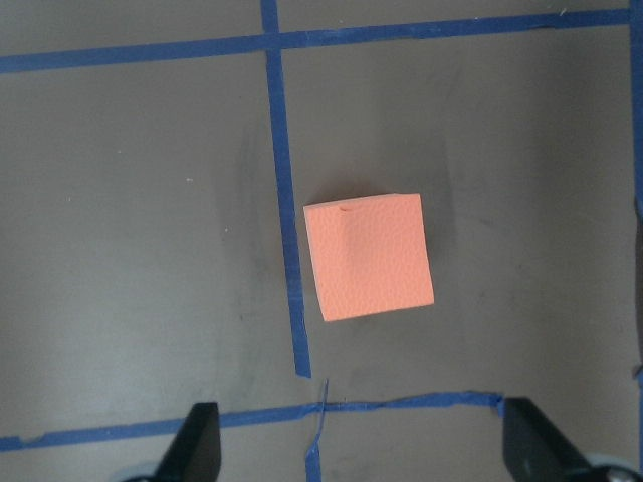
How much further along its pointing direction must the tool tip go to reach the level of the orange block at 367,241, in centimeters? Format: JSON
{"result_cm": 8.9}
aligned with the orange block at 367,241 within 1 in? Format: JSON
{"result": false}
